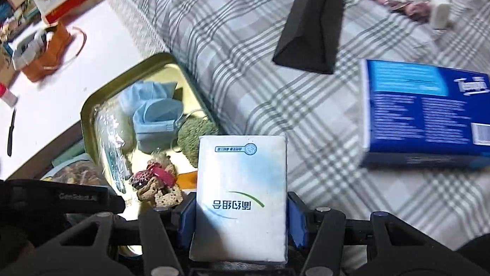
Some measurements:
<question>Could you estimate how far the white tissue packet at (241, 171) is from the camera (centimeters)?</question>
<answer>12.8 cm.</answer>
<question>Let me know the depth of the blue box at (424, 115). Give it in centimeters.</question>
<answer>19.2 cm.</answer>
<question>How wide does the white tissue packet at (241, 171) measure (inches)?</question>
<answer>1.7 in.</answer>
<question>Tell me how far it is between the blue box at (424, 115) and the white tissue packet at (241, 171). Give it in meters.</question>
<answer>0.175 m.</answer>
